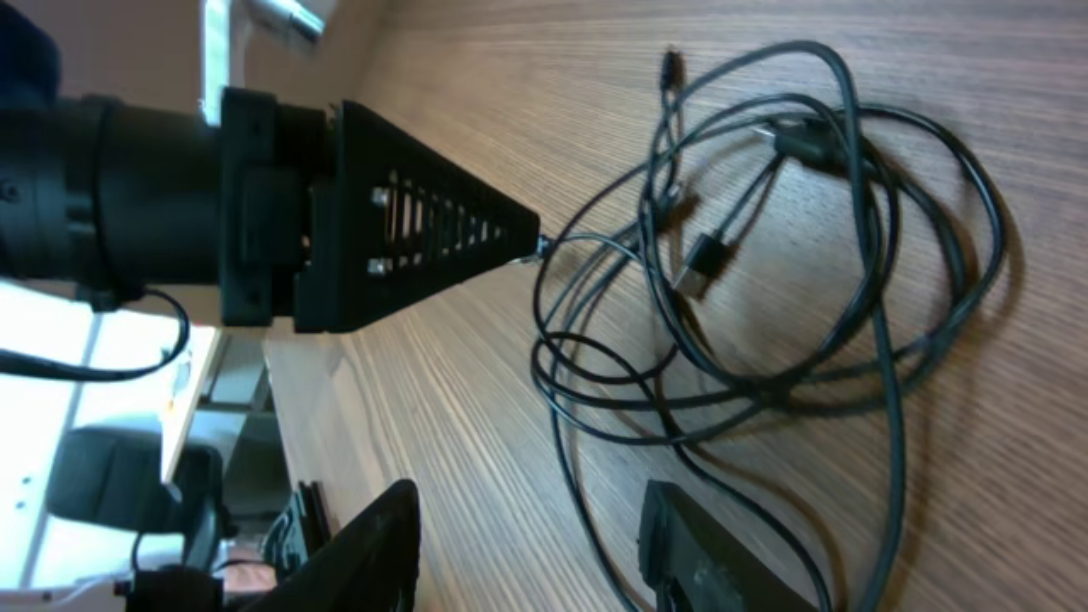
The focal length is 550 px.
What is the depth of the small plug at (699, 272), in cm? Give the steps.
True span ≈ 2.8 cm
Opposite edges: (686, 294), (717, 242)
Apparent span = √((717 - 686)² + (294 - 242)²) = 61 px
Distance = focal length × true span / apparent span = 550 × 2.8 / 61 = 25.2 cm
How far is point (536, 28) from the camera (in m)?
0.420
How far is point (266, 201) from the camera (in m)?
0.145
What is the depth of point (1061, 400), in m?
0.152
